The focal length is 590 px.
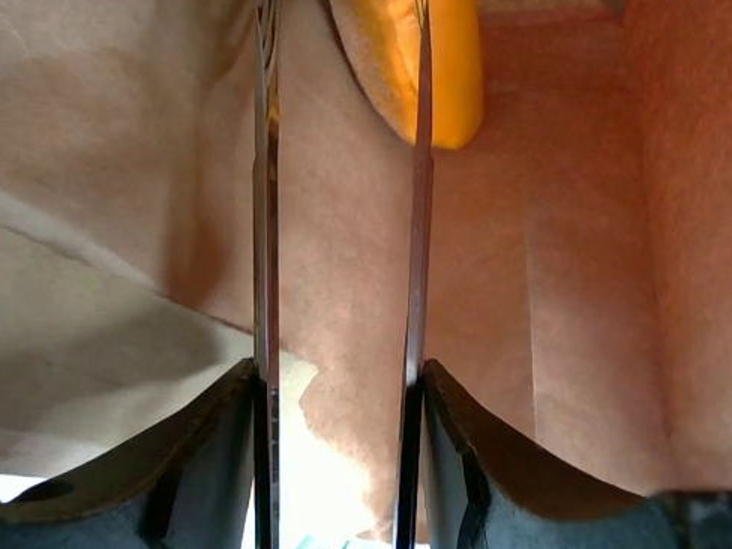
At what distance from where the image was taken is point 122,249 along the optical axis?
0.146 m

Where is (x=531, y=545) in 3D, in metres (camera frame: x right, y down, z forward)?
(0.016, 0.026, 0.056)

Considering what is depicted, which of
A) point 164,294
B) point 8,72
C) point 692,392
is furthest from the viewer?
point 692,392

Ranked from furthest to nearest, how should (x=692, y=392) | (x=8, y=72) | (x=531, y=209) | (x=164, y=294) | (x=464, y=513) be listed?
(x=531, y=209), (x=692, y=392), (x=164, y=294), (x=8, y=72), (x=464, y=513)

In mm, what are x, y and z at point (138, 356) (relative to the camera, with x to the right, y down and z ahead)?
(-59, 21, 152)

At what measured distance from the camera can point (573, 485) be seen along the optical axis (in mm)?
77

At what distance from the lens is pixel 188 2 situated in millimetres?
156

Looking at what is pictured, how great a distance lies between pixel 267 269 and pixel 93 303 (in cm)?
5.4

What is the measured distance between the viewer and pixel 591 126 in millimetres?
232

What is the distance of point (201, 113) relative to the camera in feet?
0.541

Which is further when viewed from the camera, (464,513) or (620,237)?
(620,237)

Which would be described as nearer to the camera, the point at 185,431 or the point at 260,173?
the point at 185,431

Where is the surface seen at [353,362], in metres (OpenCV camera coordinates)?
(-0.004, 0.031, 0.207)

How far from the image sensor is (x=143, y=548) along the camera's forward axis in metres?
0.069

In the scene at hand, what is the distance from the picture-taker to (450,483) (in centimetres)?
10.3

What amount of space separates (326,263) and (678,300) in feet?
0.407

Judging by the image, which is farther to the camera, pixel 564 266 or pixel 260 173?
pixel 564 266

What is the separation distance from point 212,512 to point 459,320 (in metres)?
0.149

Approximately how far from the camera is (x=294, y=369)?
183 mm

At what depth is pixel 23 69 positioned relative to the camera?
0.122 m

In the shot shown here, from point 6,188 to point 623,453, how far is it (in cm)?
20.2

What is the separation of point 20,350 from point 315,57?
127 millimetres

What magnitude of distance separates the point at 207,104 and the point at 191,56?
0.53 inches
